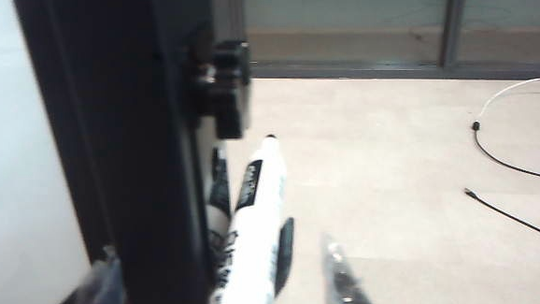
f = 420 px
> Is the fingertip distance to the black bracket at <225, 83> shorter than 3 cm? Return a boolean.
False
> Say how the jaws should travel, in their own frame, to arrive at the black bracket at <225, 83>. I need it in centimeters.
Right by 0.1 cm, up by 3.8 cm and forward by 1.4 cm
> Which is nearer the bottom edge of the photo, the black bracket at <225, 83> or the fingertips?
The fingertips
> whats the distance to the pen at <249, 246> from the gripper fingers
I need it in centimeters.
1.6 cm
